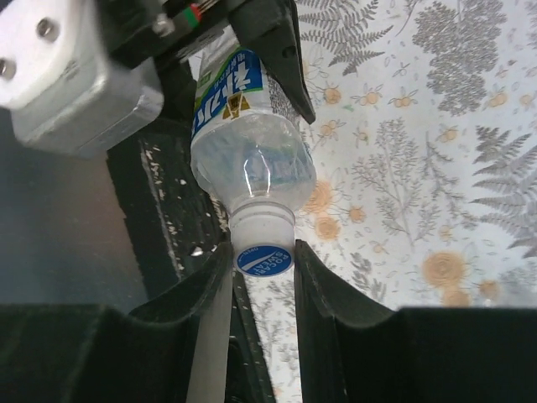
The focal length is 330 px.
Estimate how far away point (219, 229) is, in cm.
42.4
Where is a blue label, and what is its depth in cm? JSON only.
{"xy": [258, 260], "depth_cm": 14.6}
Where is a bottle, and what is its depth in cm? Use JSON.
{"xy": [252, 163], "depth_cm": 15.9}
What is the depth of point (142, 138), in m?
0.420
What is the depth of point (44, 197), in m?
0.455
